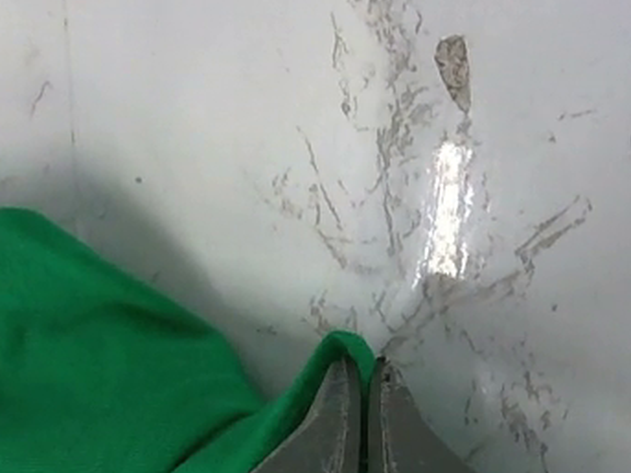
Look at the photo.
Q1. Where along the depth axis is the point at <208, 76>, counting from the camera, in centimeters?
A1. about 18.2 cm

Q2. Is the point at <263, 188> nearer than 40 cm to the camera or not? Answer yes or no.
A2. yes

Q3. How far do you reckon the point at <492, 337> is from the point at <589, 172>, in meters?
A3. about 0.042 m

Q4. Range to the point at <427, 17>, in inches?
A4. about 5.9 in

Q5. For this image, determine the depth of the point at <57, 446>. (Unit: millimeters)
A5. about 178 mm

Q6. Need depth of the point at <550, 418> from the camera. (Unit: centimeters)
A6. about 15.1 cm

